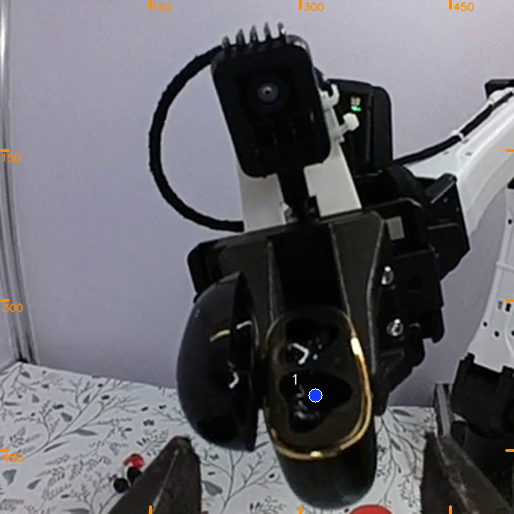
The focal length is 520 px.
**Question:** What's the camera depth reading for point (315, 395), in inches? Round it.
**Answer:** 4 in

